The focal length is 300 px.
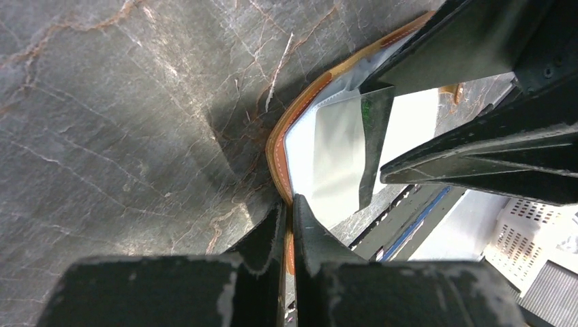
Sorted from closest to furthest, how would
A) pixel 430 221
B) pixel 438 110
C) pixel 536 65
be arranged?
pixel 536 65, pixel 438 110, pixel 430 221

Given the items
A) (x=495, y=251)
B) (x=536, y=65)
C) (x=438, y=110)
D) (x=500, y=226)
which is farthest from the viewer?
(x=495, y=251)

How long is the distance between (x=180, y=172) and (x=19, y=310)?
0.222ft

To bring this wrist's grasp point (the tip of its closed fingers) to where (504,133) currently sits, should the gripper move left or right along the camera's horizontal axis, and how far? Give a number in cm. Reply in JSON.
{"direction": "right", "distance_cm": 7.4}

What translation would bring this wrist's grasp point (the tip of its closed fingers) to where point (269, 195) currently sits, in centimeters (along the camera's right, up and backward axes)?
(-1.1, 0.3, -0.5)

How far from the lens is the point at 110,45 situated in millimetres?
85

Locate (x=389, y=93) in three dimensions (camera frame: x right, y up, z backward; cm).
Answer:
(5.1, 3.8, -15.6)

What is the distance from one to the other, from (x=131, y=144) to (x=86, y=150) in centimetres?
1.3

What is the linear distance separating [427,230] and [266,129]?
28.7 cm

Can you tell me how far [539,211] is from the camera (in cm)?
60.5

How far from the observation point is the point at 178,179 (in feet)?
0.38

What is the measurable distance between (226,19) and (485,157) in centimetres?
11.1

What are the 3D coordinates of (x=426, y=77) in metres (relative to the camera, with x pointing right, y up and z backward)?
(0.068, 0.045, -0.151)

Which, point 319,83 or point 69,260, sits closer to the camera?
point 69,260

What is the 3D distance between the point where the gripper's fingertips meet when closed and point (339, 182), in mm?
36

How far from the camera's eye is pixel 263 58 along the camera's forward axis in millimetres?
120

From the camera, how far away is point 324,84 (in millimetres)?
142

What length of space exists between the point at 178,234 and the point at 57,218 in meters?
0.04

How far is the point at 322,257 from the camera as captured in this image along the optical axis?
75 millimetres

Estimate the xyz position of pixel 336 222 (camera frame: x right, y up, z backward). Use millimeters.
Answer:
(28, -38, -192)

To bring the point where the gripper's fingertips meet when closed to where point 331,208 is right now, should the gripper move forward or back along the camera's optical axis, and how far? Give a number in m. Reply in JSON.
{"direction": "forward", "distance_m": 0.030}

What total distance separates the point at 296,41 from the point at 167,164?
2.92 inches

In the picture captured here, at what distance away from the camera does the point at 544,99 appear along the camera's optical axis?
0.09 meters

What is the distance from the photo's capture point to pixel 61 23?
0.252 ft

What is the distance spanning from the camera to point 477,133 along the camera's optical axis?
4.18 inches

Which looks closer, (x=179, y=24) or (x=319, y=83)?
(x=179, y=24)

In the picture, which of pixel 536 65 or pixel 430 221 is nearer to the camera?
pixel 536 65
